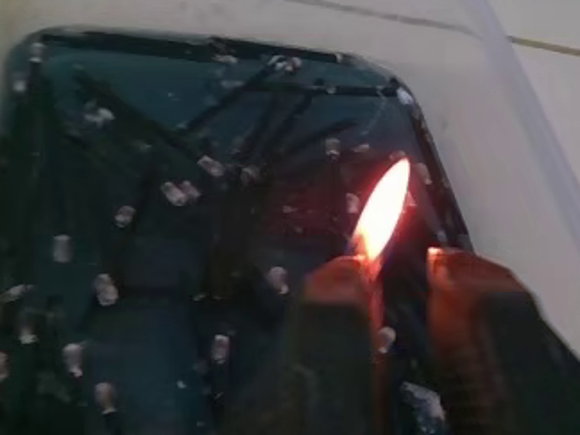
- Depth reading at point <65, 226>?
- In this image, the depth of point <65, 226> is roughly 16.0 centimeters.
- What's the distance between point <448, 238> and point <149, 93>?
- From point <448, 238> to point <149, 93> it is 9.1 centimeters.
- is the camera less than 10 centimeters away from point <178, 160>
Return a boolean.
- false
- camera to point <217, 56> distance pls
- The distance between the camera and point <217, 56> comes out to 20.6 centimeters.
- How long would a straight line from point <566, 76> to point <178, 160> be?
- Point <566, 76> and point <178, 160> are 21.0 centimeters apart.
